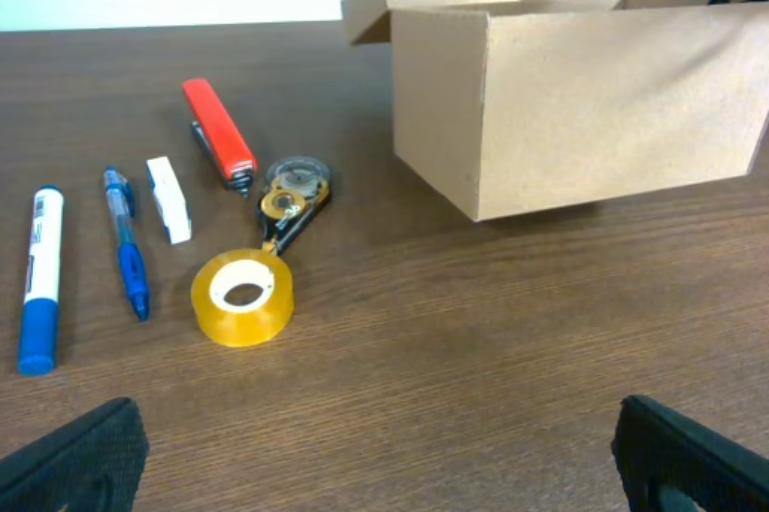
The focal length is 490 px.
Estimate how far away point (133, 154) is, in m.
0.37
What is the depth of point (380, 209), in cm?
34.8
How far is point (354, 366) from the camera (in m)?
0.26
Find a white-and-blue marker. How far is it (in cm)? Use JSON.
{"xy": [38, 324], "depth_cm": 24.1}
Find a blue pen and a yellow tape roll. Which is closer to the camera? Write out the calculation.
Blue pen: pixel (114, 182), depth ~ 32.5 cm
Yellow tape roll: pixel (241, 324), depth ~ 25.0 cm
Depths: 25.0 < 32.5
Closer to the camera: yellow tape roll
